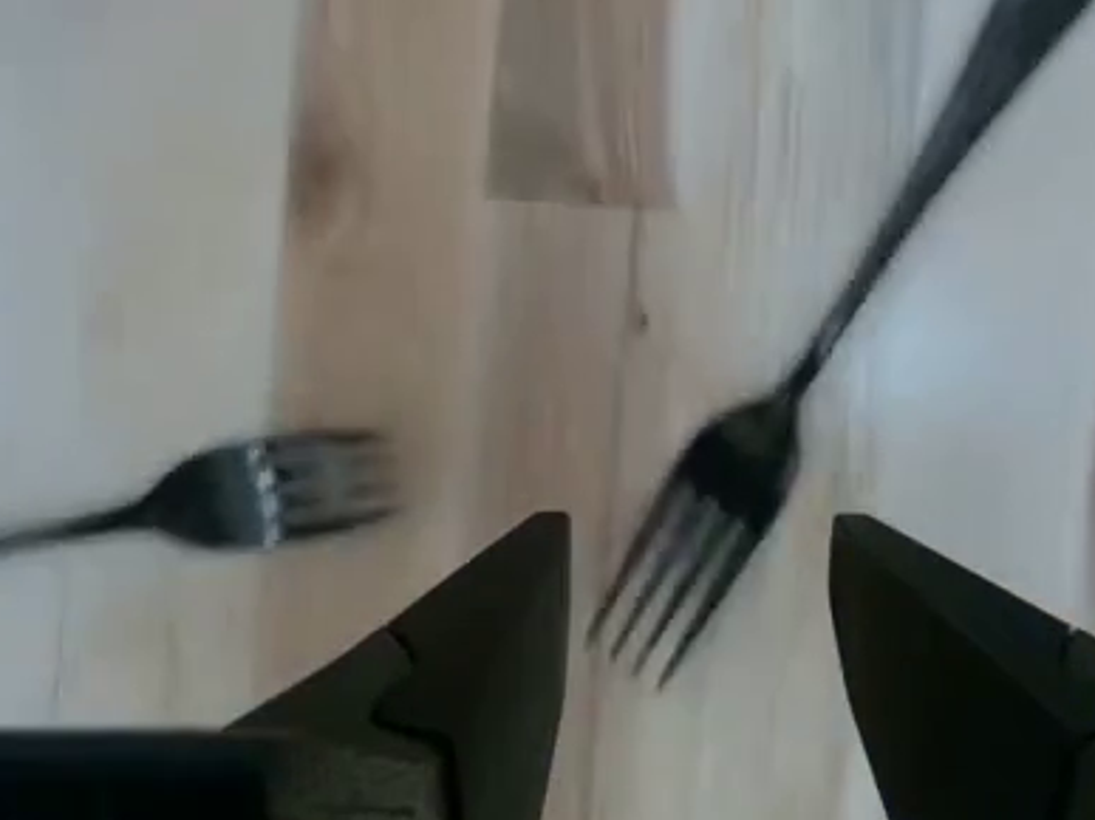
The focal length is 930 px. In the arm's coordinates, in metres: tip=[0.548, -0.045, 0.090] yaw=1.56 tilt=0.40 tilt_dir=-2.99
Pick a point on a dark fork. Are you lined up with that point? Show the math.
Dark fork: at (745, 459)
Spot straight below the gripper: (691, 500)
Gap right in the image ≈ 0.011 m
Gap up in the image ≈ 0.009 m
Image right, in the arm's axes = (cos(yaw), sin(yaw)) = (cos(1.56), sin(1.56)) = (0.011, 1.000)
Image up, in the arm's axes = (-sin(yaw), cos(yaw)) = (-1.000, 0.011)
Move = gap right * image right + gap up * image up = 0.011 * (0.011, 1.000) + 0.009 * (-1.000, 0.011) = (-0.009, 0.011) m
New position = tip + move = (0.548, -0.045) + (-0.009, 0.011) = (0.539, -0.034) m
Distance to move = sqrt((-0.009)^2 + 0.011^2) = 0.014 m
Lined up (within 0.02 m)? 0.014 < 0.02, so yes
